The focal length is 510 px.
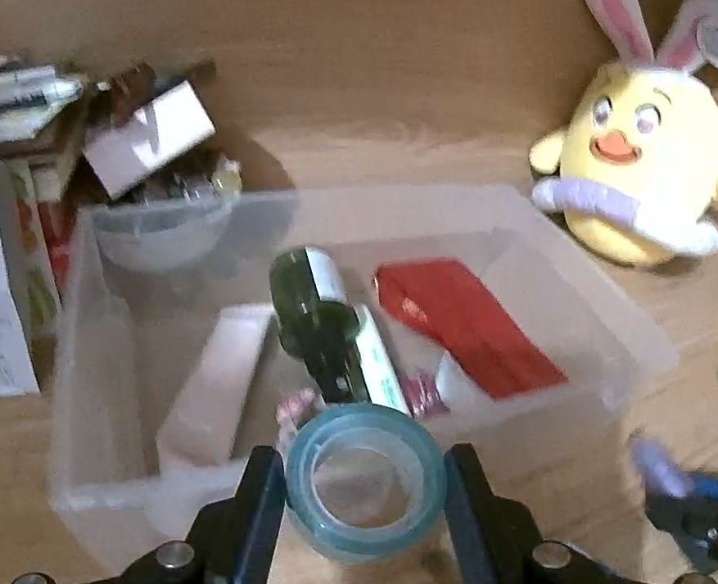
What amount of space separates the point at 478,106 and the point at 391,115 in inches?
3.24

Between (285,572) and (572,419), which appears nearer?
(285,572)

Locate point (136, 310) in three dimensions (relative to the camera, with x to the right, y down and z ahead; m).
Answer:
(-0.129, 0.009, 0.271)

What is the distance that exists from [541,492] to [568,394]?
75 millimetres

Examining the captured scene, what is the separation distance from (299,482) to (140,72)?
0.818ft

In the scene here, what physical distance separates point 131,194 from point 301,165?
15.2 cm

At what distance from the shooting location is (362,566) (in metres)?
0.185

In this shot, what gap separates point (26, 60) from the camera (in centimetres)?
25.1

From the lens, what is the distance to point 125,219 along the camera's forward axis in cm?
23.4

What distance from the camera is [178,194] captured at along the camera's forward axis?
0.926 ft

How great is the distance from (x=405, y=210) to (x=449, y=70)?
0.532 feet

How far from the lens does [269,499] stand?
0.096m

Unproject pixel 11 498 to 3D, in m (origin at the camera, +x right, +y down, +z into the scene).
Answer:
(-0.162, 0.092, 0.178)

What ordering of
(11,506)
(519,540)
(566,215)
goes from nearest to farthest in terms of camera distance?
(519,540) < (11,506) < (566,215)

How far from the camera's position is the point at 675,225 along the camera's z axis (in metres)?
0.323

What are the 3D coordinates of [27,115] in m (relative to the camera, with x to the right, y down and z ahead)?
(-0.151, -0.084, 0.184)

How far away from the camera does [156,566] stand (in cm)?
6.8

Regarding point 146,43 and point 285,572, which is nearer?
point 285,572

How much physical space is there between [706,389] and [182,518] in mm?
345

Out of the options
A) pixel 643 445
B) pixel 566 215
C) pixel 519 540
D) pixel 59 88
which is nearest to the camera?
pixel 519 540

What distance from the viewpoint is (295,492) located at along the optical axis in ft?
0.357

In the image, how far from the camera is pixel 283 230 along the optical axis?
0.903 ft

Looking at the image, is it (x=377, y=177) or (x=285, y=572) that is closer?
(x=285, y=572)
